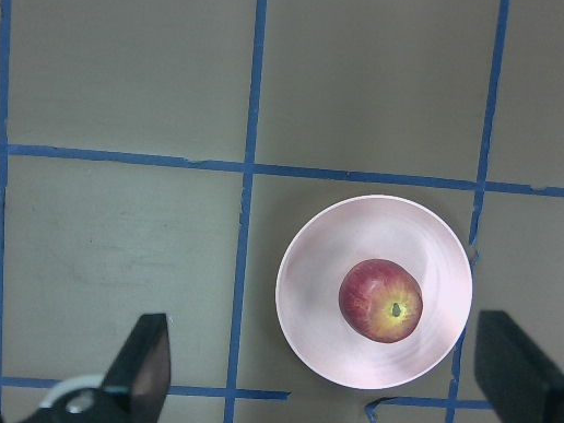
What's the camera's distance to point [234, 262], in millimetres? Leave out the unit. 521
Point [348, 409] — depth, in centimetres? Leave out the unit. 54.9
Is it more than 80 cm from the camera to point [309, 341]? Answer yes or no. No.
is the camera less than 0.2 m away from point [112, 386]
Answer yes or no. Yes.
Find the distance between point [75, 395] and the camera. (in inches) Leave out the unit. 4.0
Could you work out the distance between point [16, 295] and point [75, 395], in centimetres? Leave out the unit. 46.9
